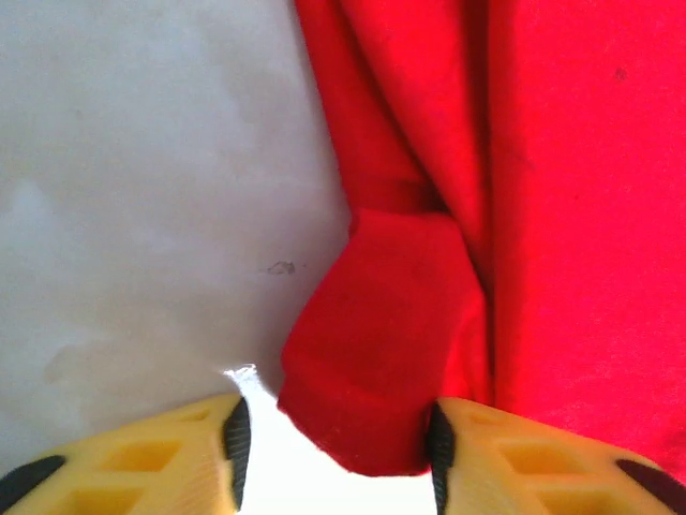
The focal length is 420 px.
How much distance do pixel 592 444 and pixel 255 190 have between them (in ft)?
0.240

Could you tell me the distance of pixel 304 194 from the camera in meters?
0.085

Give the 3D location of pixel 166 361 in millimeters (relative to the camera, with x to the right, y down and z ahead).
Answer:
(-33, 19, 81)

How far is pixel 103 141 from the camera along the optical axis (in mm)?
65

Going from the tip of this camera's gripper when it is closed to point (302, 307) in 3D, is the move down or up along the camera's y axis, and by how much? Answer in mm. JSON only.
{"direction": "up", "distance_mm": 24}

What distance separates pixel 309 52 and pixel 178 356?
0.204 ft

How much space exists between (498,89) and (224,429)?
0.277 ft

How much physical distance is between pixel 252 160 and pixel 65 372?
0.163ft

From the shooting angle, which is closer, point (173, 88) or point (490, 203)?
point (173, 88)

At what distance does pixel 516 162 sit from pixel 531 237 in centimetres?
1.9

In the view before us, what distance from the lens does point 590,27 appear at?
0.085 m

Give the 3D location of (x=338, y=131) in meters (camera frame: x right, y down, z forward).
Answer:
(0.000, -0.025, 0.081)

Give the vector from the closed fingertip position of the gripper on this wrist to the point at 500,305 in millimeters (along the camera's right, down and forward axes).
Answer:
(39, -23, 9)

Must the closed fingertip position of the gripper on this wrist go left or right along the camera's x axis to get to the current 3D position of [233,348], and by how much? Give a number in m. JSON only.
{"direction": "left", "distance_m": 0.022}

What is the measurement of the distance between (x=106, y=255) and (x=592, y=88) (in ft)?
0.337

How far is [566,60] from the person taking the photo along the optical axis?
85mm

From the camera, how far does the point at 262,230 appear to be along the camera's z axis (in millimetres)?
83

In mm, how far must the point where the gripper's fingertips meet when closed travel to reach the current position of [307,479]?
29

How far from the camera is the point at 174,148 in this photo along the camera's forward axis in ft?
0.232

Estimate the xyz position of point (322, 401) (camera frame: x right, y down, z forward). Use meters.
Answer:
(-0.003, 0.030, 0.089)

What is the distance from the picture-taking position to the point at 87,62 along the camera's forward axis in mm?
61

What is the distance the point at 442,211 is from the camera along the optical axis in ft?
0.289

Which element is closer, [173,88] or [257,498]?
[173,88]

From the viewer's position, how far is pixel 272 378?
0.094 meters

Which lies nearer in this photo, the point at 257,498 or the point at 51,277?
the point at 51,277
